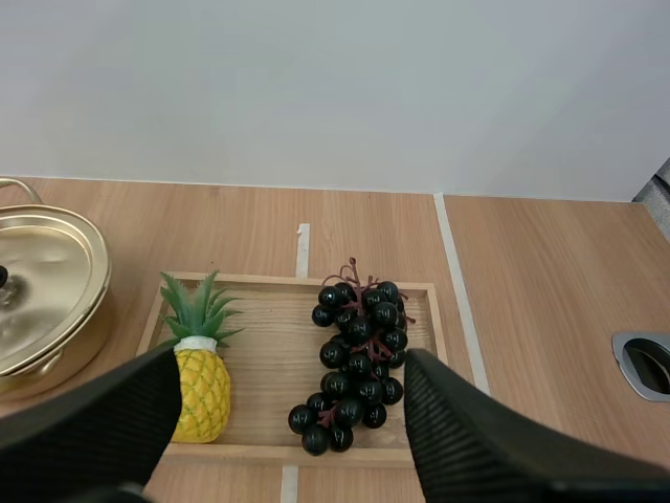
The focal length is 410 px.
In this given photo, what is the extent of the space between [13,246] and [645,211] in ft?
2.244

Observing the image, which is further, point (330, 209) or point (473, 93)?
point (330, 209)

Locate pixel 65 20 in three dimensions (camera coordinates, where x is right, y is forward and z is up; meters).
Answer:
(-0.234, 0.344, 0.201)

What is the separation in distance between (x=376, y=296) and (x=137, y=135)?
316 millimetres

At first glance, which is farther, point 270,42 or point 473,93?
point 473,93

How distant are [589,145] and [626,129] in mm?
36

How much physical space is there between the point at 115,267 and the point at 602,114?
20.80 inches

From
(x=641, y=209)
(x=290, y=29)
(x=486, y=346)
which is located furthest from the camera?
(x=641, y=209)

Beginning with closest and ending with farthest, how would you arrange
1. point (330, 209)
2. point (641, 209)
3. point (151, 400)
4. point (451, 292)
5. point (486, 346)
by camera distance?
point (151, 400), point (486, 346), point (451, 292), point (330, 209), point (641, 209)

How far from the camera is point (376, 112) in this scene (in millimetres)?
418

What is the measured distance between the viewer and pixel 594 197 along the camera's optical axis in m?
0.513

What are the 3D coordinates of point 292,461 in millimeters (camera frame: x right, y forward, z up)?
(-35, 301, -154)

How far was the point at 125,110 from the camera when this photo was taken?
41.4 centimetres

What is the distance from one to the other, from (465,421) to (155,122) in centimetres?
44.8

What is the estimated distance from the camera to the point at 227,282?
38.5 cm

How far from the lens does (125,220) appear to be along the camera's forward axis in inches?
17.80

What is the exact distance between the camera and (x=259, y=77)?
386 millimetres

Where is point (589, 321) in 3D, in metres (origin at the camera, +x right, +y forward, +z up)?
(0.252, 0.406, -0.066)

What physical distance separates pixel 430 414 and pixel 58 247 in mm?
358

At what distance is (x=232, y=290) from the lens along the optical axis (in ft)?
1.292

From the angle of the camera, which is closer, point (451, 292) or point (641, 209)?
point (451, 292)

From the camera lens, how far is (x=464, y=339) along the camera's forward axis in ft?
1.266

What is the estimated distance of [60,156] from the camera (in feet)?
1.513
